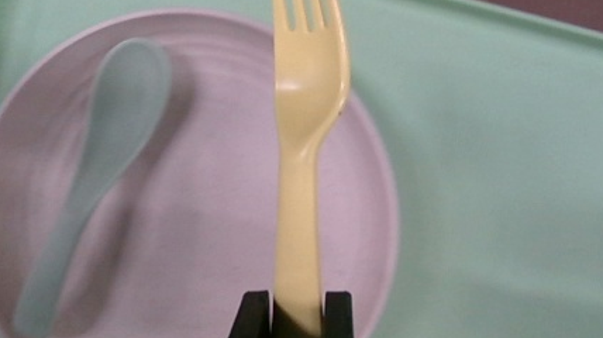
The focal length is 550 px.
Relative to where the gripper currently aims, the fork at (302,148) lies 0 cm right and 5 cm up.
